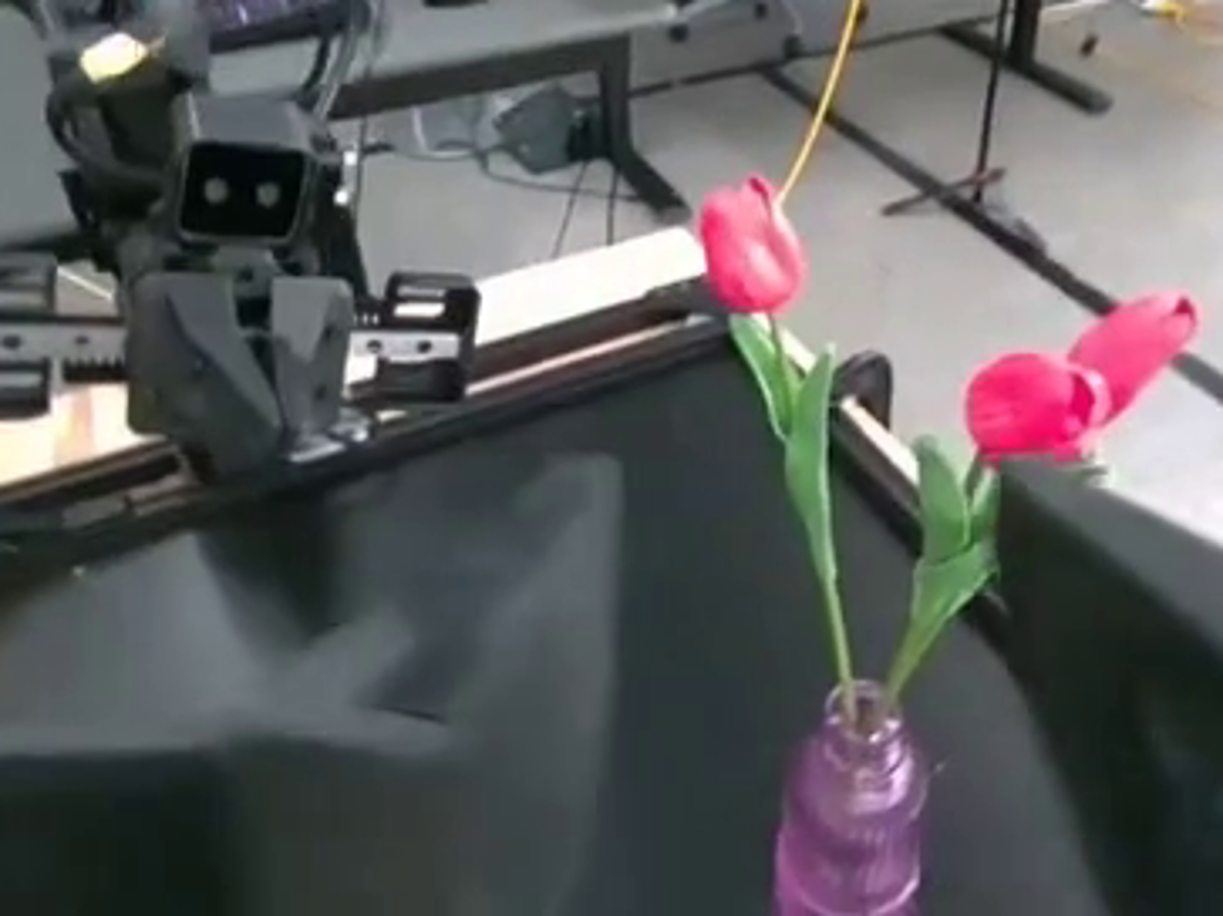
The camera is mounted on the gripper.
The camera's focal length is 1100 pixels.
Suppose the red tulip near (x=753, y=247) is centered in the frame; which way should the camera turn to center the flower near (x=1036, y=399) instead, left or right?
right
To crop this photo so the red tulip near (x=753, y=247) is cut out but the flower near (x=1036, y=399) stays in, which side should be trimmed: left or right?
left
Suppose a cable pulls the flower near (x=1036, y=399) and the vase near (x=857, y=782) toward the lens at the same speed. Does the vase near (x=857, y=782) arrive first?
no
